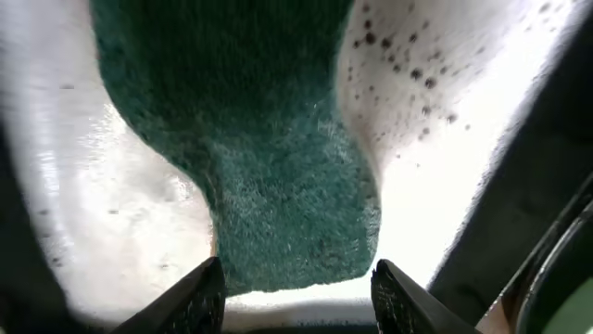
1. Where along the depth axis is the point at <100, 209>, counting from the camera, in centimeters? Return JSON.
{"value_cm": 11.2}
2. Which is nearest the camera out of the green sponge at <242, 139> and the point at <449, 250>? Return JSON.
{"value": "green sponge at <242, 139>"}
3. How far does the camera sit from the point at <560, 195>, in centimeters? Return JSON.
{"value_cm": 10.2}
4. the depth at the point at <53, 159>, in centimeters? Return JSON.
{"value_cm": 10.1}
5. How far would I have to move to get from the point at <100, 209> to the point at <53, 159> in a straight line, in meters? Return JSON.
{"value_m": 0.023}
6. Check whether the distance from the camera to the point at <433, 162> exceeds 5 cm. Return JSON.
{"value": true}
